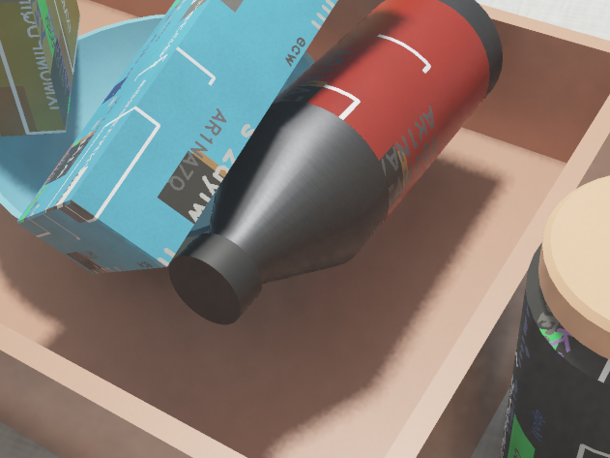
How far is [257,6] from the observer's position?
32.2 centimetres

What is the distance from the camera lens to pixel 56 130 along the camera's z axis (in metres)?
0.434

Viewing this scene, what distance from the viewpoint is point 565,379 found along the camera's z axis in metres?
0.261

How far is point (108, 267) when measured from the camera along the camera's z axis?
35.2 centimetres

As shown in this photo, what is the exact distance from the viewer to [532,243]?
1.104 ft

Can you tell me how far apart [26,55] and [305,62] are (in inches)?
5.20

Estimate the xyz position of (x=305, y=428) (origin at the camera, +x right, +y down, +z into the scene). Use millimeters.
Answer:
(0, 80, 375)

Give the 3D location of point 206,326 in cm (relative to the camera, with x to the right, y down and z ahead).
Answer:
(-4.4, 4.3, 41.4)

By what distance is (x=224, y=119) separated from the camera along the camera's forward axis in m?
0.314

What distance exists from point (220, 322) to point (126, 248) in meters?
0.044

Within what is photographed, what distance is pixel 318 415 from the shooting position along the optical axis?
0.378 meters

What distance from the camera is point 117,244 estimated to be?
12.08 inches

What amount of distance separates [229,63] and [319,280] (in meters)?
0.140

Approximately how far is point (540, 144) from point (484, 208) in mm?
49

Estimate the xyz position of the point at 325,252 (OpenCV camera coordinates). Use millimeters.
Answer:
(7, 8, 335)

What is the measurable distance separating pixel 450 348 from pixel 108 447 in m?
0.148

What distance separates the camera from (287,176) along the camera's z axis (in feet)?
1.065

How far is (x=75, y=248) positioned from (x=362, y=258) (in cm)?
13.9
